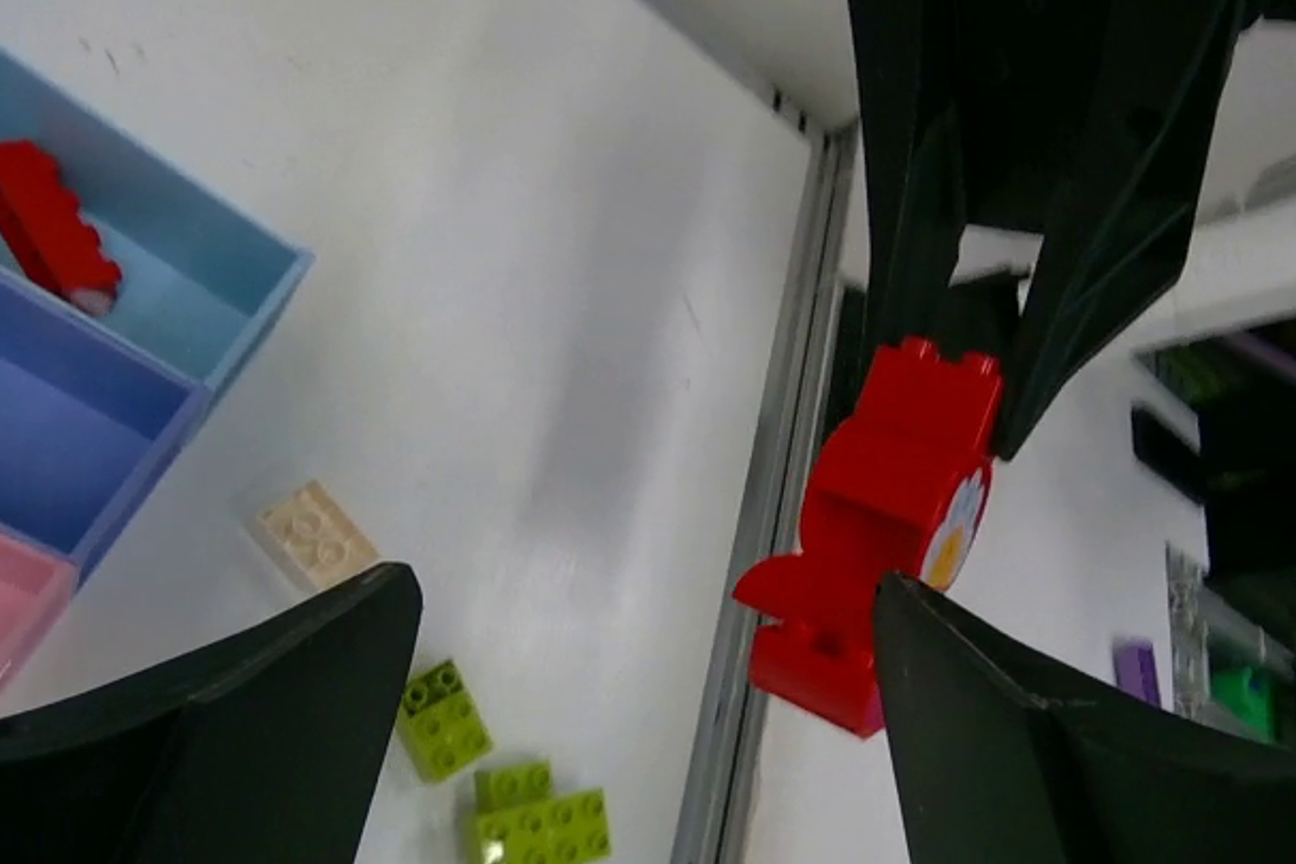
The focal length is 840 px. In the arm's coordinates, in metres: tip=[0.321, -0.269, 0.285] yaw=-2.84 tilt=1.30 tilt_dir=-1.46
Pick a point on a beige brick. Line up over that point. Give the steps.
Beige brick: at (314, 536)
Where the gripper would land: (301, 716)
Offset right in the picture ≈ -0.010 m
Offset up in the picture ≈ 0.073 m
Picture right, in the arm's axes = (cos(yaw), sin(yaw)) = (cos(-2.84), sin(-2.84)) = (-0.955, -0.297)
Picture up, in the arm's axes = (-sin(yaw), cos(yaw)) = (0.297, -0.955)
Move = offset right · picture right + offset up · picture up = -0.010 · (-0.955, -0.297) + 0.073 · (0.297, -0.955) = (0.031, -0.067) m
Target = tip + move = (0.321, -0.269) + (0.031, -0.067) = (0.352, -0.336) m
Distance to move = √(0.031² + (-0.067)²) = 0.074 m
Lined up before moving (within 0.02 m)? 0.074 ≥ 0.02, so no
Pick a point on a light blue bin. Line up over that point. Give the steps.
Light blue bin: at (225, 297)
Where the gripper would land: (301, 716)
Offset right in the picture ≈ -0.063 m
Offset up in the picture ≈ 0.180 m
Picture right, in the arm's axes = (cos(yaw), sin(yaw)) = (cos(-2.84), sin(-2.84)) = (-0.955, -0.297)
Picture up, in the arm's axes = (-sin(yaw), cos(yaw)) = (0.297, -0.955)
Move = offset right · picture right + offset up · picture up = -0.063 · (-0.955, -0.297) + 0.180 · (0.297, -0.955) = (0.114, -0.153) m
Target = tip + move = (0.321, -0.269) + (0.114, -0.153) = (0.435, -0.422) m
Distance to move = √(0.114² + (-0.153)²) = 0.191 m
Lined up before moving (within 0.02 m)? 0.191 ≥ 0.02, so no
